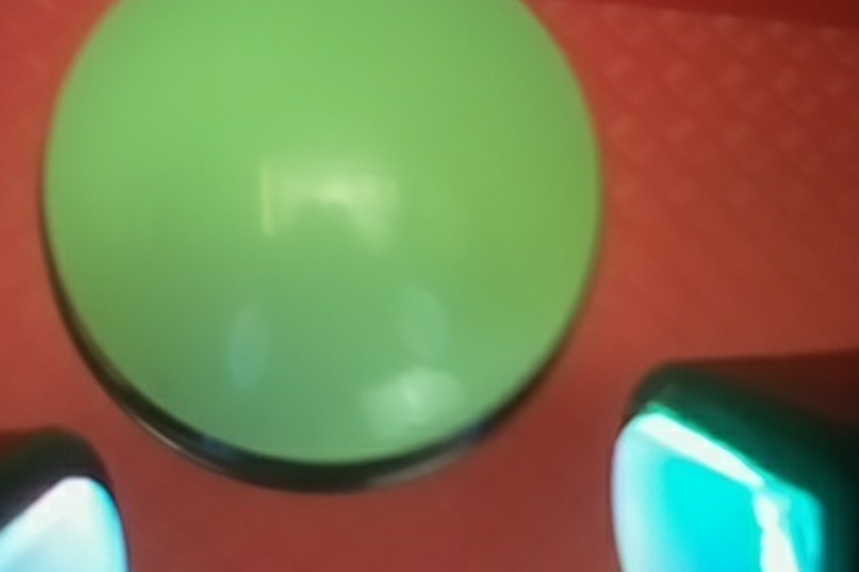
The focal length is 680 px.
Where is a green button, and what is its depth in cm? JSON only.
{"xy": [324, 162], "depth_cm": 8.4}
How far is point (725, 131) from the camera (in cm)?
12.4
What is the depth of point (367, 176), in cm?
8.4
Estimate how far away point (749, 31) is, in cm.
12.8
